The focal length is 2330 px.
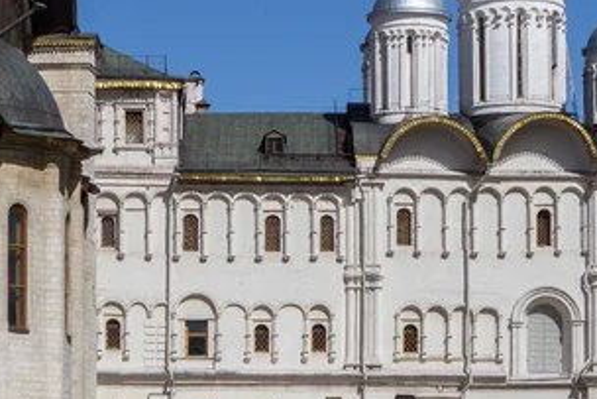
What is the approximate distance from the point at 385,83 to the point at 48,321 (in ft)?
89.8

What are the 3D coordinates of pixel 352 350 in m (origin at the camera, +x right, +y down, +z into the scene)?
(1.50, 4.21, 64.95)

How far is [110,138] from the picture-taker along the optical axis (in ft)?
213

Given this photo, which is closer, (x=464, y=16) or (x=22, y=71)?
(x=22, y=71)

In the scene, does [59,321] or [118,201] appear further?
[118,201]

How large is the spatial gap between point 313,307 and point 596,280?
7977 mm

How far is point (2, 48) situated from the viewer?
134 feet

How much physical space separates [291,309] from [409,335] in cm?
340

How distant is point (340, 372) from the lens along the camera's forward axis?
64721mm

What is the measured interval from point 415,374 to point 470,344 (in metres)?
1.77

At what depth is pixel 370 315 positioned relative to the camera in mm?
64991

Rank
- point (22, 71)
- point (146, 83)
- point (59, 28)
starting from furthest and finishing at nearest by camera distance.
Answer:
1. point (146, 83)
2. point (59, 28)
3. point (22, 71)

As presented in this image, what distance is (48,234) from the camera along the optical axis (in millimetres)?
41895

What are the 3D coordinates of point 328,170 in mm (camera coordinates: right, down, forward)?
(853, -826, 65397)

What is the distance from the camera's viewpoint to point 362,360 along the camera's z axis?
213 ft

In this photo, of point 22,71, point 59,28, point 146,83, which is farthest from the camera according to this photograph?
point 146,83

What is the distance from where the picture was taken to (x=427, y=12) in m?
68.3

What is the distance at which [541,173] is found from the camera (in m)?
65.5

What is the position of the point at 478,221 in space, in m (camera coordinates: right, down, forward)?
(5.06, 0.61, 65.59)

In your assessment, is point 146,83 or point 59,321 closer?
point 59,321

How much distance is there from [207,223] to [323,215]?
3240mm

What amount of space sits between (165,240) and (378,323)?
6332 mm

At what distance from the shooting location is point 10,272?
41.3 m
